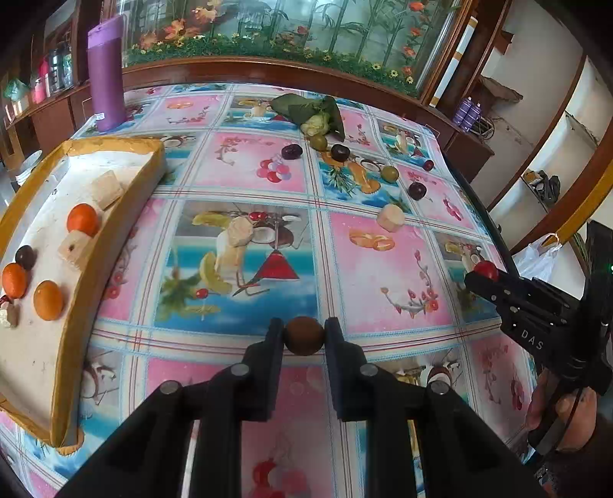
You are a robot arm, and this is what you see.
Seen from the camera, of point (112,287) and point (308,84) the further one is point (308,84).
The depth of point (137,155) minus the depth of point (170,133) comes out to -69 millimetres.
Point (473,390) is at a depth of 164 millimetres.
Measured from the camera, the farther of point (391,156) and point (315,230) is point (391,156).
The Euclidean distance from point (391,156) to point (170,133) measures 367 millimetres.
